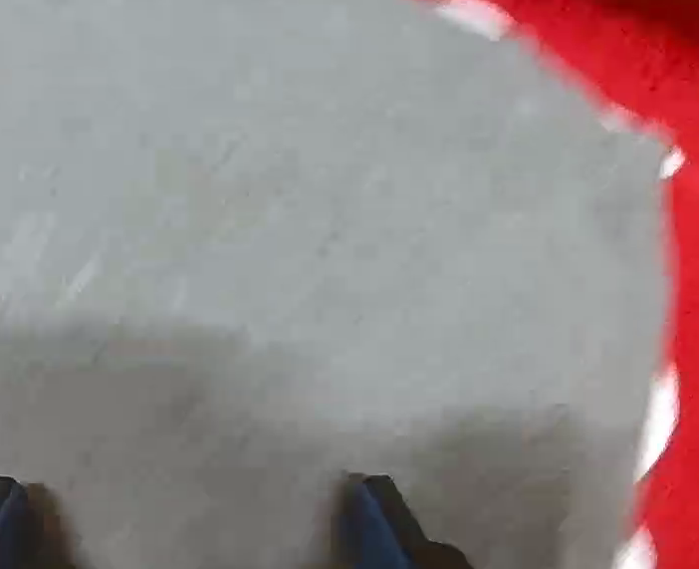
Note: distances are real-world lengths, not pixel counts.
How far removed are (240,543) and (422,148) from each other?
0.110 metres

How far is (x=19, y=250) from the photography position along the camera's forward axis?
5.01 inches

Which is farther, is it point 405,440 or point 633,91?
point 633,91

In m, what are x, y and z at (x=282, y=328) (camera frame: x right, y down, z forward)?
(-0.015, 0.010, 0.134)

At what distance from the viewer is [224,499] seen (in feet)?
0.384

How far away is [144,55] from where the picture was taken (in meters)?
0.160

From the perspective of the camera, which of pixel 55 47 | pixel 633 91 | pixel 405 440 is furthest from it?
pixel 633 91

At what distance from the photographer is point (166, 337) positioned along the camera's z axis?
0.127 meters

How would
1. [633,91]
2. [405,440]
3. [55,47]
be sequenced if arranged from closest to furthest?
[405,440]
[55,47]
[633,91]

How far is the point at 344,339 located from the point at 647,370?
0.084 meters

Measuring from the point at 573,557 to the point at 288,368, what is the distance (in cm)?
8.1

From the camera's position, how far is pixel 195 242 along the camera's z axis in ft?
0.453

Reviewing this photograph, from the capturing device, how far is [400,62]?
0.583 feet

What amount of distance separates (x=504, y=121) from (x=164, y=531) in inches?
5.67

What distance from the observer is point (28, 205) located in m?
0.132

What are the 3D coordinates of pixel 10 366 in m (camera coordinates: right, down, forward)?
(-0.072, 0.017, 0.116)

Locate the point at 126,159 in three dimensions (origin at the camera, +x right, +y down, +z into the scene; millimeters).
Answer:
(-54, -32, 144)

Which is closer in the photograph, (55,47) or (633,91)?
(55,47)

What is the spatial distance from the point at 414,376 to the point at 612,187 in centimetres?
8.8

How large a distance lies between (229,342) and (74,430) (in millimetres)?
38

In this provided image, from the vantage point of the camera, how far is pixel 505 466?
132 millimetres

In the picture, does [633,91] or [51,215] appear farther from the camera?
[633,91]

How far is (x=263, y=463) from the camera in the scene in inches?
4.79
